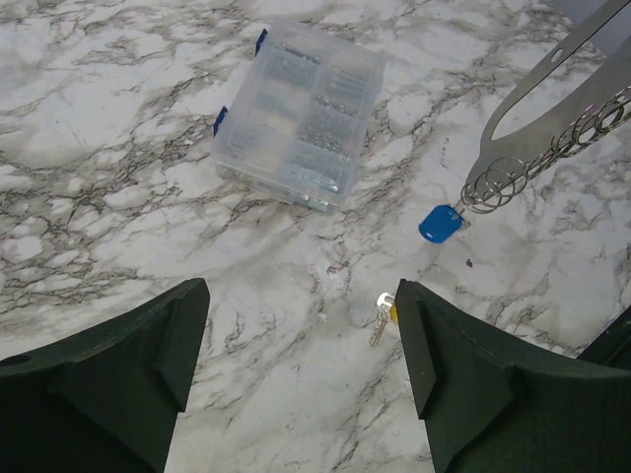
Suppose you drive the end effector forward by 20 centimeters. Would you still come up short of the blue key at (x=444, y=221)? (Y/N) N.
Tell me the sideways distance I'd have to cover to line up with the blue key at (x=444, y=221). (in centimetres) 12.4 centimeters to the right.
